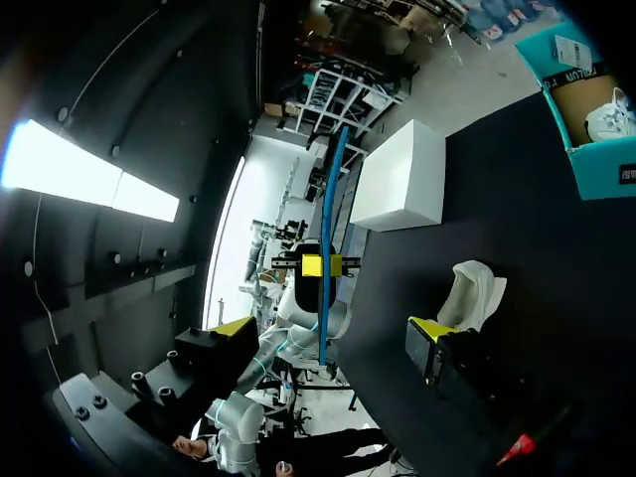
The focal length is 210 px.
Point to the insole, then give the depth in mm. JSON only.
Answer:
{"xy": [471, 296], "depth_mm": 351}

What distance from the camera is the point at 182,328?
13.262ft

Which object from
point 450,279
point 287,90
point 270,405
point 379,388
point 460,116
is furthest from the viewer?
point 270,405

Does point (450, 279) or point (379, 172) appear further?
point (379, 172)

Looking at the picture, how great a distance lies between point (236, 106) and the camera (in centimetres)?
355.7

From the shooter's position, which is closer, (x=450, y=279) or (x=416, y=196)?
(x=450, y=279)

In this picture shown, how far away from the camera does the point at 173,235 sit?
11.201 feet

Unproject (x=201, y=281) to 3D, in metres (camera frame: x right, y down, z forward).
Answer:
(-3.166, 0.892, 4.252)

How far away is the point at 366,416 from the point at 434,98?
146.04 inches

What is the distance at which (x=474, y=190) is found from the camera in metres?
0.431

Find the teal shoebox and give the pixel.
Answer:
(595, 149)

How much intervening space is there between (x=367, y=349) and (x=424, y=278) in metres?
0.376

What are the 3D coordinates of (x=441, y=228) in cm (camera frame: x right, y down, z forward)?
(30.6, -4.7, 53.1)

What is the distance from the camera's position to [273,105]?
12.479 feet

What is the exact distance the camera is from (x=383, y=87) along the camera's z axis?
251.0 centimetres

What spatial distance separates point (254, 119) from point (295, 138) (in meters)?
1.214

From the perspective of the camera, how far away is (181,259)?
396.4cm

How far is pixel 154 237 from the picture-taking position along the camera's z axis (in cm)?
268.0

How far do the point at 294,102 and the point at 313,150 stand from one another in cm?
110.8
